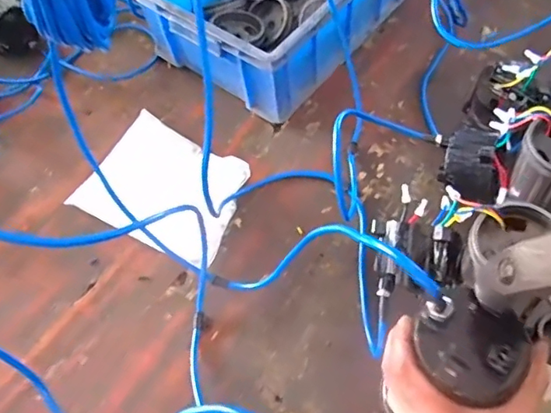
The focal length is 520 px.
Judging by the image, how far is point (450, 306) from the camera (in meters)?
0.39

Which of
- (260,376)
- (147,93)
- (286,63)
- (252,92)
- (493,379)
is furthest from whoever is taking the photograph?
(147,93)

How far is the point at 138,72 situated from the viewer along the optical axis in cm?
90.7

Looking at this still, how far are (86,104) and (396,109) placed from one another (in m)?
0.52

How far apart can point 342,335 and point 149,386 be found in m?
0.24

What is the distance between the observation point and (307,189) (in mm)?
752

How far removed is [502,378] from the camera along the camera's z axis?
0.38m

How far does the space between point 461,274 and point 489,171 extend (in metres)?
0.15

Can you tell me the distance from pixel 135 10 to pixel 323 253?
21.26 inches

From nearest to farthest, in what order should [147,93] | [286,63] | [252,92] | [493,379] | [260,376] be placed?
[493,379]
[260,376]
[286,63]
[252,92]
[147,93]

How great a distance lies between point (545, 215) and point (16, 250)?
67.7cm

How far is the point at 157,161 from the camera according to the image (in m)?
0.79

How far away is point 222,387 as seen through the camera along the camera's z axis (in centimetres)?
62.1

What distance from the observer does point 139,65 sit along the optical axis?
94.2cm

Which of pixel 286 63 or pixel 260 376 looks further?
pixel 286 63

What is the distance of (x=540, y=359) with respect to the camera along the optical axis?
0.38 m

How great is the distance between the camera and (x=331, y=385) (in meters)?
0.62

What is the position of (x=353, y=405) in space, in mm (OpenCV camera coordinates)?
(92, 231, 607)

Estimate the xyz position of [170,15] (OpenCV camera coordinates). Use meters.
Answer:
(-0.156, -0.286, 0.771)

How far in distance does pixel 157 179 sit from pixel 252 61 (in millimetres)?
221

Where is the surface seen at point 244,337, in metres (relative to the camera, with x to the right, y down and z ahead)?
(-0.037, 0.163, 0.655)

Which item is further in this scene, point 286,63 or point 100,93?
point 100,93

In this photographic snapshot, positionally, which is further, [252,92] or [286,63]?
[252,92]
